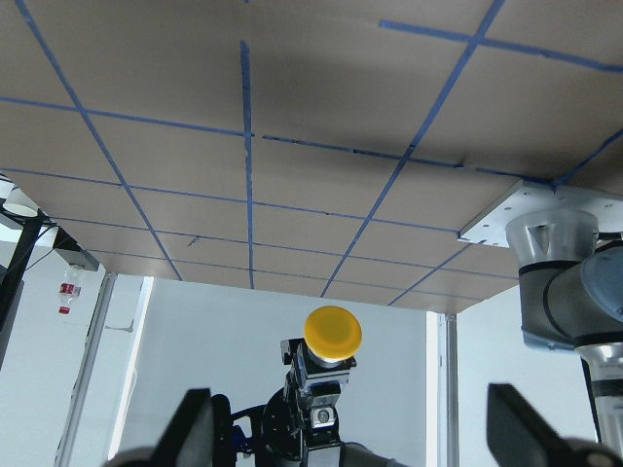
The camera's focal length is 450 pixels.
(1) Seen from the camera, which is farther off, pixel (x=173, y=346) or pixel (x=134, y=185)?
Solution: pixel (x=173, y=346)
(2) depth of pixel (x=131, y=174)
Solution: about 32.4 inches
(3) camera to pixel (x=104, y=273) distance pls
Solution: about 61.0 inches
(4) Ranking pixel (x=143, y=250) and pixel (x=393, y=22) by distance from the camera, which comes out farther?
Solution: pixel (x=143, y=250)
(5) Check whether the distance from the camera to pixel (x=25, y=180) exceeds 60 inches.
Solution: nope
(6) Next, the distance between pixel (x=25, y=180) and pixel (x=393, y=22).
Solution: about 30.8 inches
(7) Pixel (x=173, y=346) is how far from pixel (x=104, y=273)?
Solution: about 42.7 inches
